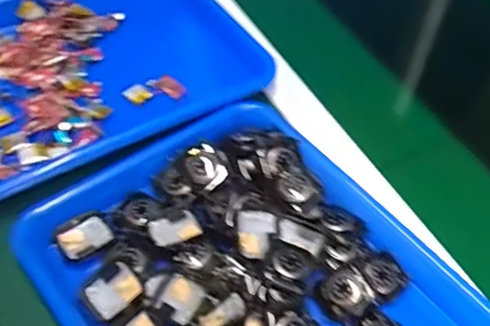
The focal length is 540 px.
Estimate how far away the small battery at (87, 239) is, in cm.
43.2
